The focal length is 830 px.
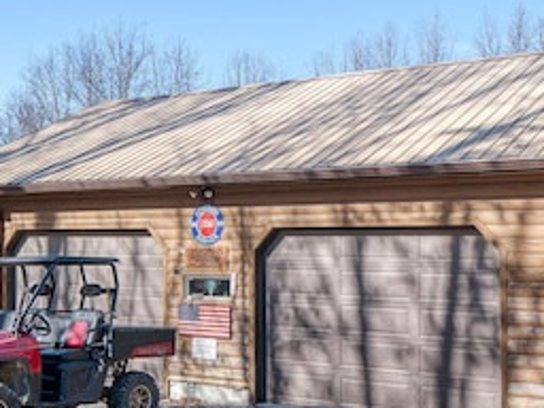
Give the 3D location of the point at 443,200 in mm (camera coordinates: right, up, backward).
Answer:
(1869, 36, -8863)

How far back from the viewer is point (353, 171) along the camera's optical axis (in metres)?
9.20

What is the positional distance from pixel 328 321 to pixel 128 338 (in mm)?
2316

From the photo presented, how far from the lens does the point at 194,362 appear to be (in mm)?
11220

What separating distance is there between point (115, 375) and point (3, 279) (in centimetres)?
454

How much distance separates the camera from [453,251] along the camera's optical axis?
8.89 m

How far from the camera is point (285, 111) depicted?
1271 centimetres

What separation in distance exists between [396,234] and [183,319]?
338 centimetres

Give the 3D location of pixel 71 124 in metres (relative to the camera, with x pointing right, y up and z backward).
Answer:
(-3.73, 1.51, -16.44)

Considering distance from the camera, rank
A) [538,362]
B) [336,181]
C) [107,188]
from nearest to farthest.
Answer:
[538,362]
[336,181]
[107,188]

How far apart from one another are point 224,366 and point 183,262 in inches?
58.3

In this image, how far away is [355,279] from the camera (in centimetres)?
972

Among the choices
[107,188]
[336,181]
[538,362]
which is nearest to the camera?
[538,362]

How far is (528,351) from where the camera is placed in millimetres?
8174

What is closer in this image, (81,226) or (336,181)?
(336,181)

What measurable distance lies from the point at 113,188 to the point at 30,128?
29482 millimetres

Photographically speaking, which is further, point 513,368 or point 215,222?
point 215,222

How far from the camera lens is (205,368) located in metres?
11.1

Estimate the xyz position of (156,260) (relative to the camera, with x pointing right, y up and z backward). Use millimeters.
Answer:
(-1565, -783, -11826)

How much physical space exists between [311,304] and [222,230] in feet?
5.26

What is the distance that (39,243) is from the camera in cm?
1317

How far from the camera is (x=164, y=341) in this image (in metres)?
9.75
